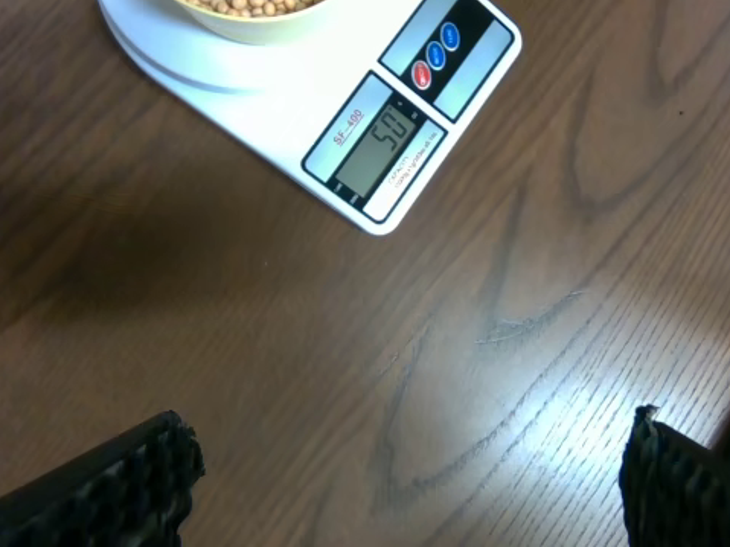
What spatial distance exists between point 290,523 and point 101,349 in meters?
0.14

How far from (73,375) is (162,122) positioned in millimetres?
147

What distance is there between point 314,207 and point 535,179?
0.14m

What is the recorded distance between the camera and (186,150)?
0.956 feet

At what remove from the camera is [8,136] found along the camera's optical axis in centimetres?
28.9

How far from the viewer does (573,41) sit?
0.30 metres

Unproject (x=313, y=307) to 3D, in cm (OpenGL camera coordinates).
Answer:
(-2.9, -1.9, -28.9)

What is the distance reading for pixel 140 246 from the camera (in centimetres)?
28.8

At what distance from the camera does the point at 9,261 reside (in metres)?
0.28

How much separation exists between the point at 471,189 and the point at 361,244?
7.4 centimetres

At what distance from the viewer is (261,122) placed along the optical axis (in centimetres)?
27.0

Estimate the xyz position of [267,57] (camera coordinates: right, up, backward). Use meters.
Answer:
(-0.049, 0.111, -0.259)

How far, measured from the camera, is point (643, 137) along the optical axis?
0.30 metres

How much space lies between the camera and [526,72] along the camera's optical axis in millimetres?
300

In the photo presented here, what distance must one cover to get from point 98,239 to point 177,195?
4.9 cm

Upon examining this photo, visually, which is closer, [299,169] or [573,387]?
[299,169]

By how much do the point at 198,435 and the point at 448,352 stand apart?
14.8 cm

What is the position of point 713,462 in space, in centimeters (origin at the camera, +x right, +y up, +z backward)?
(5.6, -3.0, -7.4)

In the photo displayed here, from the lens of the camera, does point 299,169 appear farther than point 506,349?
No

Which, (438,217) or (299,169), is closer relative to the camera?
(299,169)

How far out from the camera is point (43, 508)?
68 millimetres
